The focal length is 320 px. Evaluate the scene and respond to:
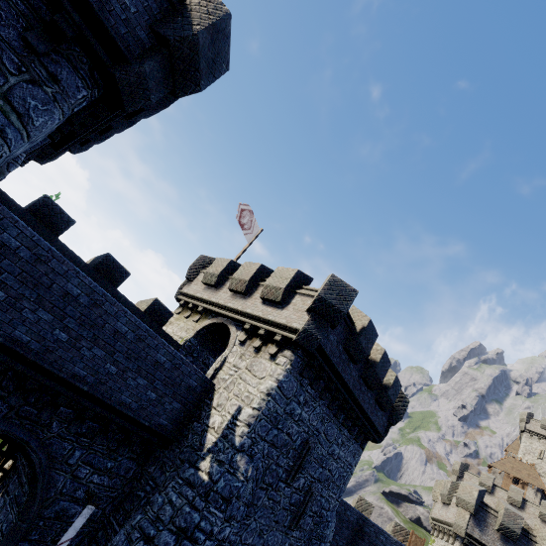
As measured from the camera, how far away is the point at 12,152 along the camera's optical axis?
21.0 ft

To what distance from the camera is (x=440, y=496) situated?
27.5 metres

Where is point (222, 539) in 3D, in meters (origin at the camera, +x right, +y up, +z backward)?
(-1.62, -8.59, -9.80)

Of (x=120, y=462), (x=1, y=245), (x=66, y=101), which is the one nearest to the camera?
(x=66, y=101)

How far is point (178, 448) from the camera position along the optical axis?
11.8 m

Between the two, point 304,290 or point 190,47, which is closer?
point 190,47

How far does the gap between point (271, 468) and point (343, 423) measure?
4850 mm

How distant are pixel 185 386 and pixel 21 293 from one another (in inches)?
248

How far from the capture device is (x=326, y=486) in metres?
15.1

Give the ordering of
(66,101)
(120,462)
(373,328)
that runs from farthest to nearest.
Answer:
(373,328)
(120,462)
(66,101)

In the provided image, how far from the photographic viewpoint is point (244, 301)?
15544 millimetres

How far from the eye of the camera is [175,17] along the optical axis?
7097 mm

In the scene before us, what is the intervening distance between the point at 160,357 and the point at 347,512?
1703 centimetres

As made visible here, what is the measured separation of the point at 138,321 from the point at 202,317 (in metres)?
6.58

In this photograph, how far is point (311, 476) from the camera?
14041 millimetres

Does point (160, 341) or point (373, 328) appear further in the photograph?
point (373, 328)

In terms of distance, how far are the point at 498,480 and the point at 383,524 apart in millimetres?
38378

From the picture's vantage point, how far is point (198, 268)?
65.4ft

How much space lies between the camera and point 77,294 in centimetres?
934

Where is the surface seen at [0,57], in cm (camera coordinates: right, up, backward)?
(-468, 367, -572)

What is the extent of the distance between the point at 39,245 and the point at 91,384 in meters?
4.45

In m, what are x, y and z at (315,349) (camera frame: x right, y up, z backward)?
(1.71, -3.09, -12.47)

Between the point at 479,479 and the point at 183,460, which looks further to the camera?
the point at 479,479
